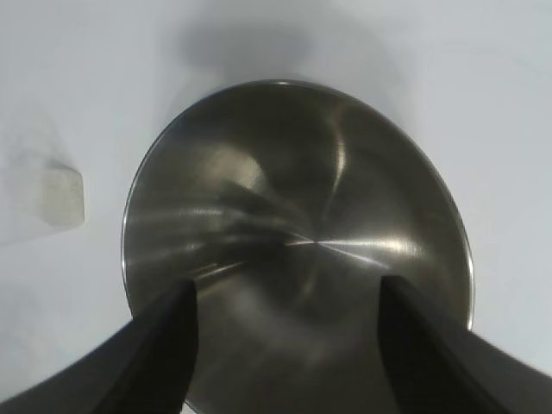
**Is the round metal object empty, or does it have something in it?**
It looks empty.

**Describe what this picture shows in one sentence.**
A shiny, round metal object sits on a white surface, with two dark, blurry gripper fingers in the foreground and a small translucent item off to the left.

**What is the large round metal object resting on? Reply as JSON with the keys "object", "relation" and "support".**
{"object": "round metal object", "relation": "on", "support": "white surface"}

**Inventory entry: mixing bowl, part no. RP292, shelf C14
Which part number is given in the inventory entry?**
RP292

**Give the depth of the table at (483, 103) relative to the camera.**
28.6 cm, roughly.

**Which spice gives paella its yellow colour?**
Saffron

